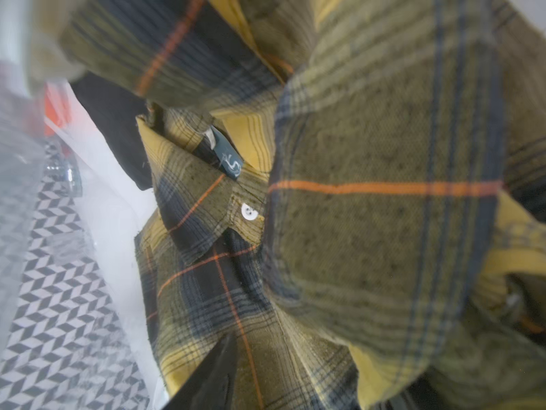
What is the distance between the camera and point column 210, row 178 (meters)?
Around 0.167 meters.
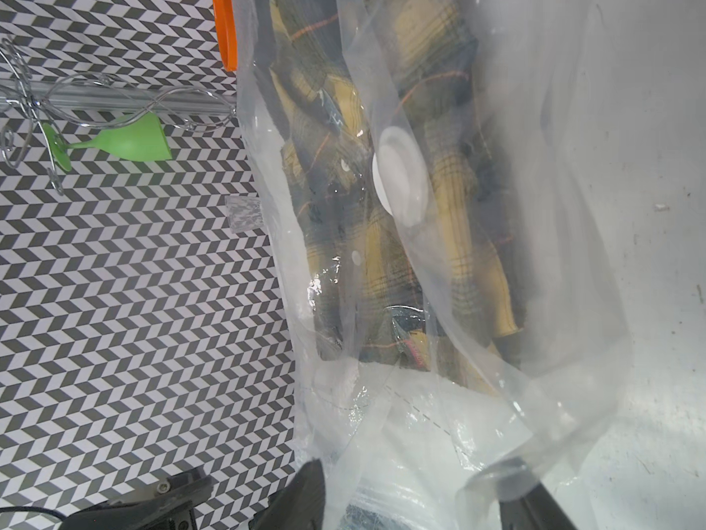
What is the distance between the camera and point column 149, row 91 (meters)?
Around 0.711 meters.
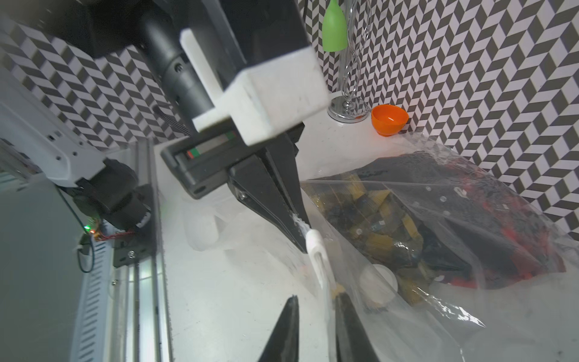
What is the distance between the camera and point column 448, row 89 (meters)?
Around 0.488 meters.
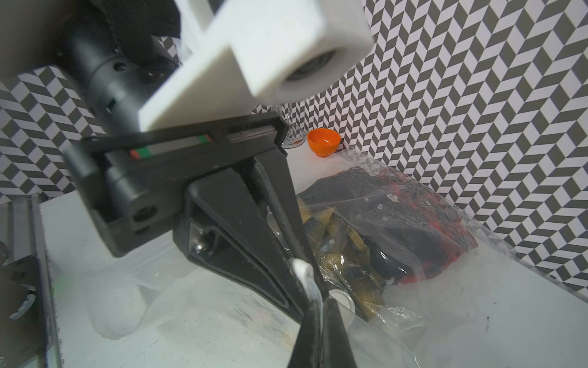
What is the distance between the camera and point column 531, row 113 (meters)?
Around 0.351 meters.
